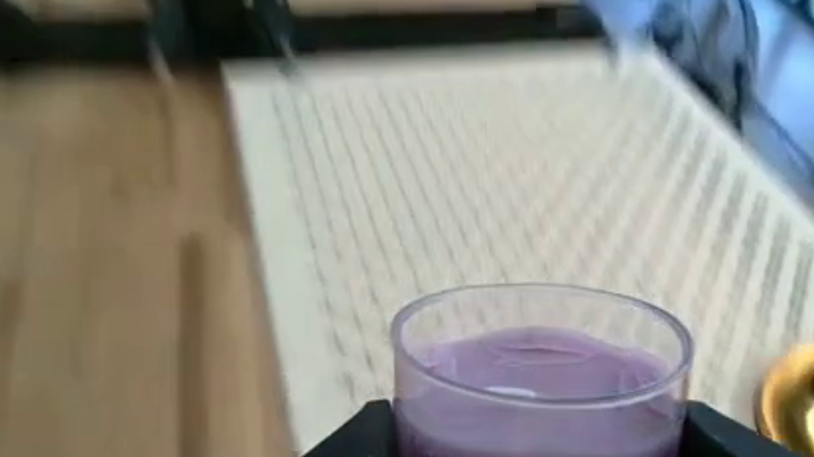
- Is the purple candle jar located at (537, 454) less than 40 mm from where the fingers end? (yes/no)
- Yes.
